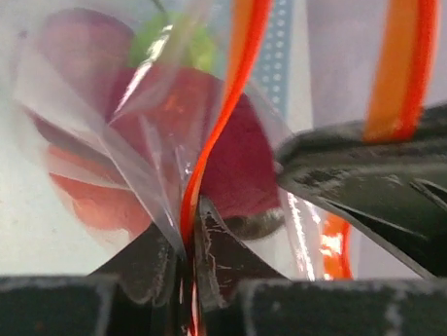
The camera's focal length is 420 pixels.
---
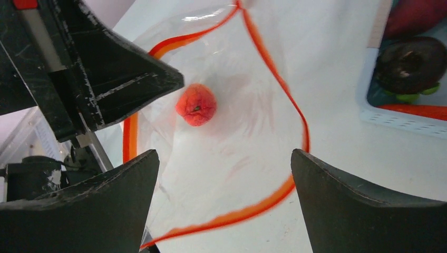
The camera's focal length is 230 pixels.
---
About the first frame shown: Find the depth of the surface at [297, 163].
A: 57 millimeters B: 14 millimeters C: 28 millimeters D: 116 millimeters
D

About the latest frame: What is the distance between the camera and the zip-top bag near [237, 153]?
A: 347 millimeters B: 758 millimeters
A

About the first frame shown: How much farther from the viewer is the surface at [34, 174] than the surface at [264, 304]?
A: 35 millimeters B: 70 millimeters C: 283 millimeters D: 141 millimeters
C

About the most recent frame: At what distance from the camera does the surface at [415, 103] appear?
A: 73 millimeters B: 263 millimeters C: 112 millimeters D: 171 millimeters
B

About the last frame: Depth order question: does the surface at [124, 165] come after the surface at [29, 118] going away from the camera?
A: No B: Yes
A

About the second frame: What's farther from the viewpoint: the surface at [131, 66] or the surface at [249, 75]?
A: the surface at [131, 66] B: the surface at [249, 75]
B

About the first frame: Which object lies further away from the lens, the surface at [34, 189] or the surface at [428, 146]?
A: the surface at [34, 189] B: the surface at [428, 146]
A

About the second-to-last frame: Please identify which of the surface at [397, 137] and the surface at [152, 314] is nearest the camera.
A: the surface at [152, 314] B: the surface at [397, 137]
A

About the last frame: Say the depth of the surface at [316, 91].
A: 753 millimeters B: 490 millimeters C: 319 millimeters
C

